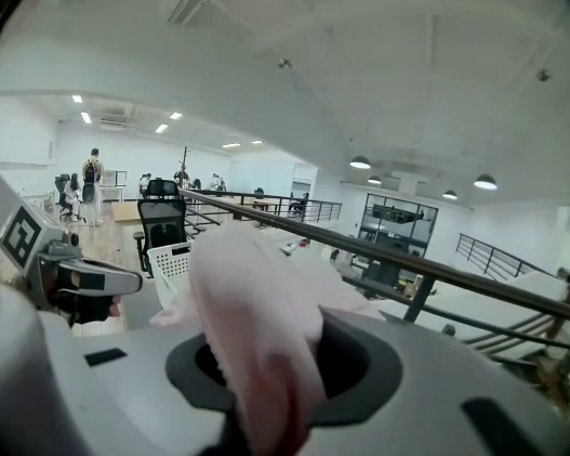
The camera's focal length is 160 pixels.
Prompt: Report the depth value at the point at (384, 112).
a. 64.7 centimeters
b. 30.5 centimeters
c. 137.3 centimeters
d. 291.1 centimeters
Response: d. 291.1 centimeters

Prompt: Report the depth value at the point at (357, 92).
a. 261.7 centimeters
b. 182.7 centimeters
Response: a. 261.7 centimeters

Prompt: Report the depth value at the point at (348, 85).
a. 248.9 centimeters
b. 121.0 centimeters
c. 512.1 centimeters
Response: a. 248.9 centimeters

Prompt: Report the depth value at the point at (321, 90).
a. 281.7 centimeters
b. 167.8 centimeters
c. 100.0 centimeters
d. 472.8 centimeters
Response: a. 281.7 centimeters

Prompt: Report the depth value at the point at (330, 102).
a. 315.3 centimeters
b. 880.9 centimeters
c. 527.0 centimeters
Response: a. 315.3 centimeters

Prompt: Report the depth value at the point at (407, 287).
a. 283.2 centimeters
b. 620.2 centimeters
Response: b. 620.2 centimeters

